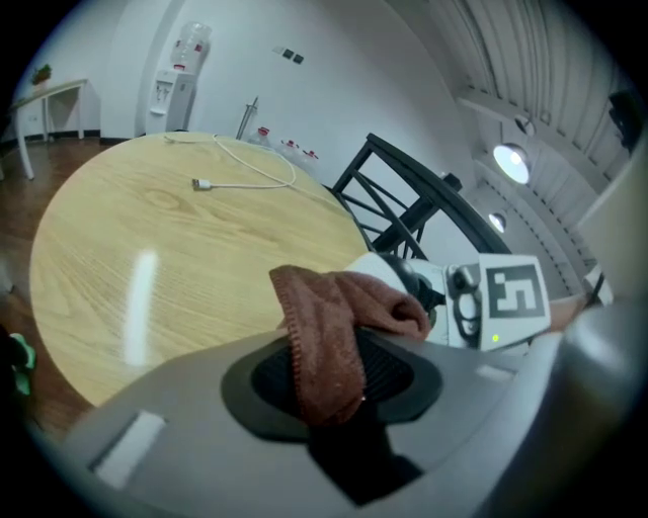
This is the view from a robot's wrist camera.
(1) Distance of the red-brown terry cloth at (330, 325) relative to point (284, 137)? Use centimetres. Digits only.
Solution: 181.8
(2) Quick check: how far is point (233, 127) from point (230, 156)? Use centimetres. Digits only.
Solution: 149.8
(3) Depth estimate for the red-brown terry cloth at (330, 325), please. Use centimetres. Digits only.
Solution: 9.5
